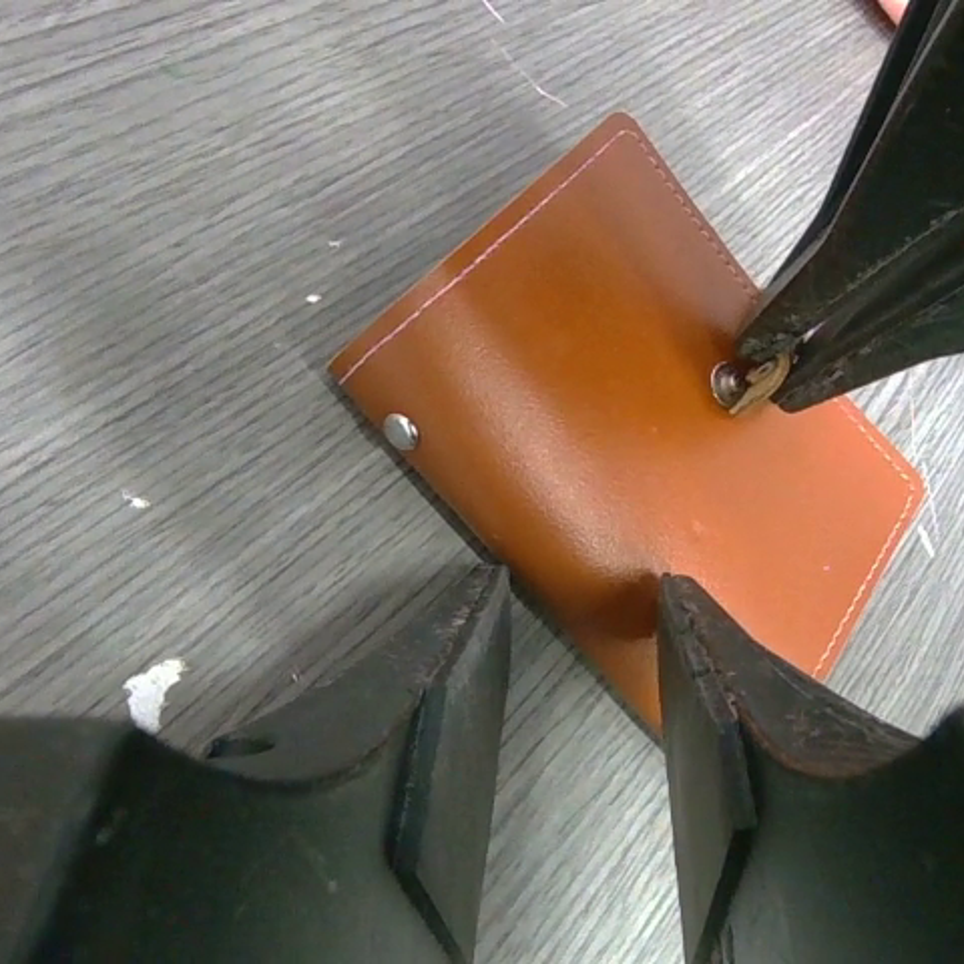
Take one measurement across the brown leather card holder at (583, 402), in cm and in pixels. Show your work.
Physical span ≈ 10.4 cm
Edges: (470, 238), (834, 661)
Apparent span = √((834 − 470)² + (661 − 238)²) = 558 px
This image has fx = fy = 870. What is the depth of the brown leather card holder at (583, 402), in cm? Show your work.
Depth = focal length × physical span / apparent span = 870 × 10.4 / 558 = 16.2 cm
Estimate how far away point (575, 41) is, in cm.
19.8
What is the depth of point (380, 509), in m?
0.146
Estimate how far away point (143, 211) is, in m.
0.135
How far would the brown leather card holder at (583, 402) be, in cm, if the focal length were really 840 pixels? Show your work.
Depth = focal length × physical span / apparent span = 840 × 10.4 / 558 = 15.7 cm
